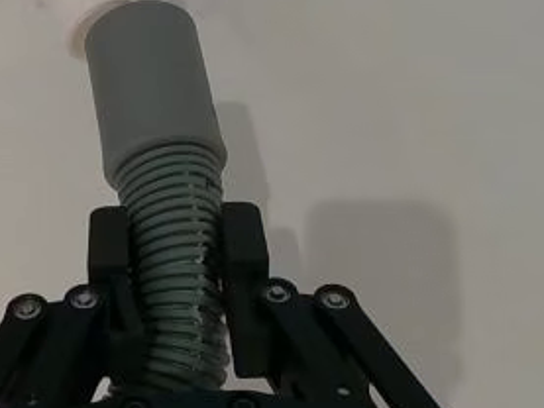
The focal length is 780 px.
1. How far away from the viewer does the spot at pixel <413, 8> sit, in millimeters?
332 mm
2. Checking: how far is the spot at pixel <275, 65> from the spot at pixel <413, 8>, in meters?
0.064 m
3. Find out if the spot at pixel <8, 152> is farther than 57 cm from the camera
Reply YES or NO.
NO
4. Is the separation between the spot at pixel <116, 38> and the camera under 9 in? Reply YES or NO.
YES
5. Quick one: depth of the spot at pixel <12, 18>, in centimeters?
31.7 cm
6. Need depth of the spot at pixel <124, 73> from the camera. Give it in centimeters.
16.8 cm
